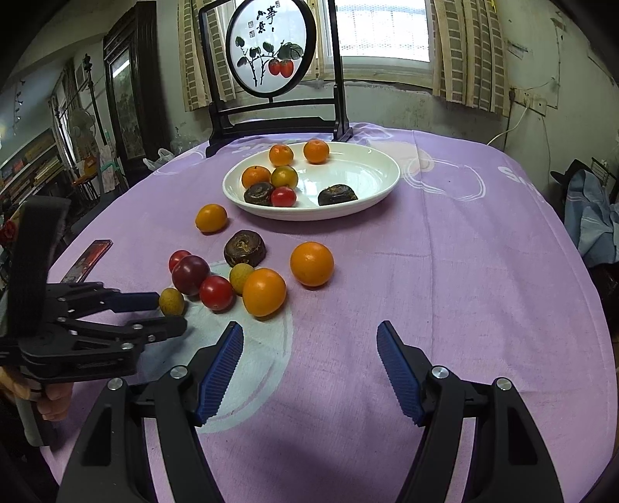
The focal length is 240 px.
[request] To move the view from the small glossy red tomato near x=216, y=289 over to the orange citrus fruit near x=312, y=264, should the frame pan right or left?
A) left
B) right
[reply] B)
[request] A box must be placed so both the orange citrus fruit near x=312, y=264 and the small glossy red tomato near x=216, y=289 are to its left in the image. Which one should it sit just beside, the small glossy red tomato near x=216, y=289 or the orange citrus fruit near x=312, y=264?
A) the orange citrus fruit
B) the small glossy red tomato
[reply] A)
